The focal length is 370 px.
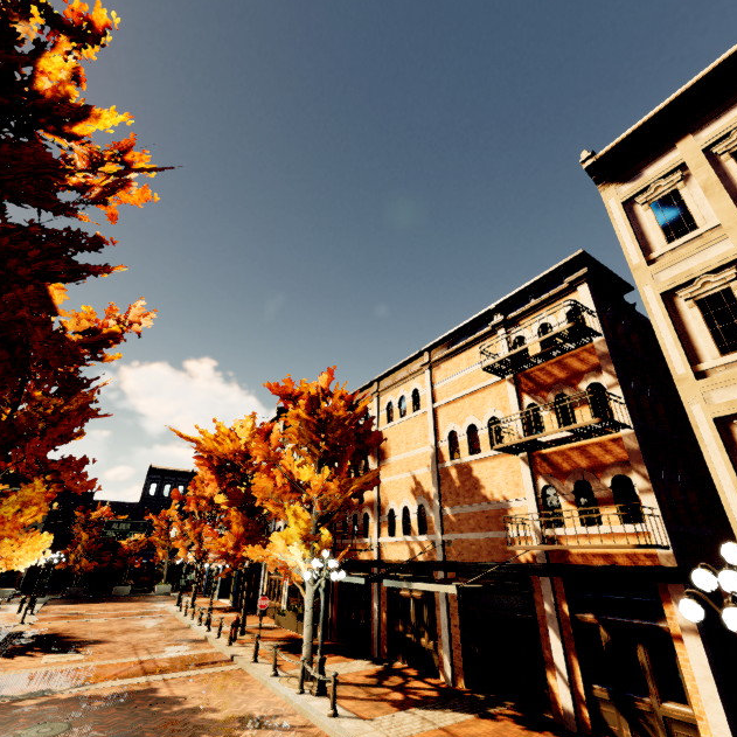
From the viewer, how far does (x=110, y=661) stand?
14.2m

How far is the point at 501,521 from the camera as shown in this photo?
38.4 ft

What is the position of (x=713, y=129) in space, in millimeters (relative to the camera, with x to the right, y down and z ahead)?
(7911, -5482, 8546)

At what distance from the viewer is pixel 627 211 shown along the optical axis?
986 cm

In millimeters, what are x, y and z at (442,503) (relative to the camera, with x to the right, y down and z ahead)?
(2755, 5085, 13980)

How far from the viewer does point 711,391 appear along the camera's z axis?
7371 millimetres

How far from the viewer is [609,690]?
8.51m

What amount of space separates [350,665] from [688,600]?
1274 cm

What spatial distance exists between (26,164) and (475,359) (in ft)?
43.1

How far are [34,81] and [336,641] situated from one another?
68.3ft

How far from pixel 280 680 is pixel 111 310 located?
1335 centimetres

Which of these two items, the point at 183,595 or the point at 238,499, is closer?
the point at 238,499

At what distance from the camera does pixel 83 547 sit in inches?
1404

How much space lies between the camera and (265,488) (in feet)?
43.5

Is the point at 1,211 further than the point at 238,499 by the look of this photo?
No

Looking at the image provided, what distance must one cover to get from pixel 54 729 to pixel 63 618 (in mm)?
20236

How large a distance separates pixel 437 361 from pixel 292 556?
935cm

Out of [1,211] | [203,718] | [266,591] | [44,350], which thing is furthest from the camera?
[266,591]

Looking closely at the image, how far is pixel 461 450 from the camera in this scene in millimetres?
13831

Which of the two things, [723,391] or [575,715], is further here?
[575,715]

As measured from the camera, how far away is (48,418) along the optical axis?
9.13 metres

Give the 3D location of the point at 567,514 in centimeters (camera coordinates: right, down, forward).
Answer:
(537, 396, 1010)

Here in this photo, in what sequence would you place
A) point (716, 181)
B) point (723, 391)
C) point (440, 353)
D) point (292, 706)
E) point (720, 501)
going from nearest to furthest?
point (723, 391) → point (716, 181) → point (292, 706) → point (720, 501) → point (440, 353)
